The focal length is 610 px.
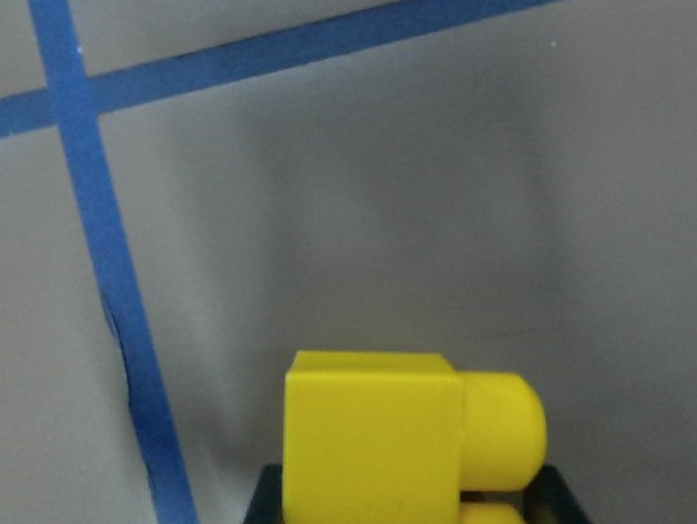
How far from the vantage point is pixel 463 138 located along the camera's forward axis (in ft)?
0.52

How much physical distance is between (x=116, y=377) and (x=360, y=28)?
11.1 cm

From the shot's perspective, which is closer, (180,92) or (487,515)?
(487,515)

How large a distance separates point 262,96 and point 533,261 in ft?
0.27

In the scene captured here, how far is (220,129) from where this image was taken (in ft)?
0.53

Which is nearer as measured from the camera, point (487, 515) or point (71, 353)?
point (487, 515)

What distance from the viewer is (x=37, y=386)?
0.529ft

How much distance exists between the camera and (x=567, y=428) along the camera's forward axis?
0.518 feet

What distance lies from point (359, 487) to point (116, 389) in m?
0.07

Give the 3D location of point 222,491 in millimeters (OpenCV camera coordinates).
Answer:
(-33, 60, 160)

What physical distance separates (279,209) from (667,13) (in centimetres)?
11.4

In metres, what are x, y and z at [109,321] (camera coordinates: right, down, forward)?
(-0.062, 0.016, 0.161)

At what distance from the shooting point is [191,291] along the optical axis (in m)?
0.16

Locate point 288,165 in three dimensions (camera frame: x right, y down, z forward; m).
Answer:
(-0.016, -0.025, 0.160)

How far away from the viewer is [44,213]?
161 millimetres

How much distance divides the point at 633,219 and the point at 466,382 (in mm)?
66

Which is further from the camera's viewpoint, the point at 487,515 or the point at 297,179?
the point at 297,179

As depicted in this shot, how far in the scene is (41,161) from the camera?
0.16 m

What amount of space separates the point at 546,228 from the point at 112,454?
0.13m

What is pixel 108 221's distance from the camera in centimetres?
16.1

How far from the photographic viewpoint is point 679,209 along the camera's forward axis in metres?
0.16
